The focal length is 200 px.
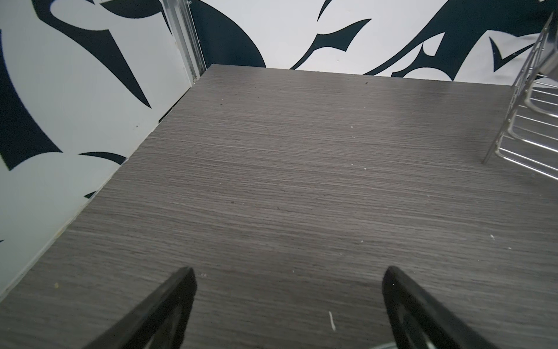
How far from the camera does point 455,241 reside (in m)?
0.169

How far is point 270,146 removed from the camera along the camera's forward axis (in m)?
0.254

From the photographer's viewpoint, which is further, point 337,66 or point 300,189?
point 337,66

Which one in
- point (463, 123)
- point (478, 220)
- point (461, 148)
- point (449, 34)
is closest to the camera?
point (478, 220)

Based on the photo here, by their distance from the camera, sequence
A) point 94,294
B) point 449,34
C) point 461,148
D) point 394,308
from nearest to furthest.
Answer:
point 394,308 < point 94,294 < point 461,148 < point 449,34

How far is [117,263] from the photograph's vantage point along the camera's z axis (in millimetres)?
172

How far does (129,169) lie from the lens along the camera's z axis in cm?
23.6

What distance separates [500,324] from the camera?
5.23 inches

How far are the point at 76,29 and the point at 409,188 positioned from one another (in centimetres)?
42.0

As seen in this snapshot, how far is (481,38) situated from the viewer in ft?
1.051

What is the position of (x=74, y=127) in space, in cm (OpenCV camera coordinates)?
(-25.0, -5.4, 25.1)

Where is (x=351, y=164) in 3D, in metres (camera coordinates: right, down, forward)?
(0.087, -0.012, 0.229)

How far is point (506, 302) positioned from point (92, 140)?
0.455 meters

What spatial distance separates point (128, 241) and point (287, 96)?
10.70 inches

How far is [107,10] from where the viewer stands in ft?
0.880

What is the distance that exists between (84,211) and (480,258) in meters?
0.364

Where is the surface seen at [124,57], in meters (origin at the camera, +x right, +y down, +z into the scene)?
(-0.231, -0.164, 0.299)

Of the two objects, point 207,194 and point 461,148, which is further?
point 461,148

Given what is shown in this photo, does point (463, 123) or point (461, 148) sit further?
point (463, 123)

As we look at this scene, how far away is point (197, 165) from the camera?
0.237 m

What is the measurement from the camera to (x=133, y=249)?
0.179 m

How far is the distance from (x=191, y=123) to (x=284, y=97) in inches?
5.90

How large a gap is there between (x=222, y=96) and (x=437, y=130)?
32.9 cm
